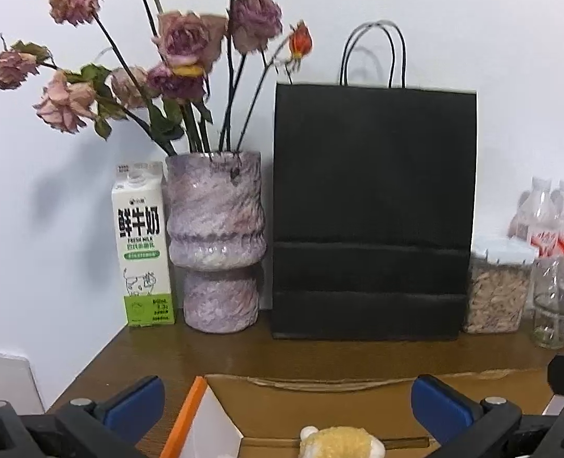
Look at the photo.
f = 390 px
Give the range difference of the point at <141, 147> relative to the point at <98, 387>.
A) 0.430 meters
B) 1.691 meters
C) 0.217 meters
D) 0.852 meters
Answer: C)
The point at <144, 170> is how far from the camera?
A) 3.158 meters
B) 0.525 meters
C) 1.736 meters
D) 0.954 meters
Answer: B)
how far the point at <335, 449> from the point at <265, 392>
A) 0.362 meters
B) 0.081 meters
C) 0.039 meters
D) 0.171 meters
Answer: B)
Work out how far the point at <394, 277> is from the point at <98, 387>.
A) 0.382 meters
B) 0.081 meters
C) 0.037 meters
D) 0.176 meters
Answer: A)
The point at <216, 46> is how far from the camera?
A) 0.226 meters
B) 0.630 meters
C) 0.378 meters
D) 0.136 meters
Answer: C)
How far does the point at <394, 277> lie from the point of view of this shot?
A) 0.237 meters
B) 0.477 meters
C) 0.059 meters
D) 0.118 meters
Answer: B)
Estimate depth: the point at <265, 392>.
A) 0.148 meters
B) 0.548 meters
C) 0.077 meters
D) 0.285 meters
Answer: D)
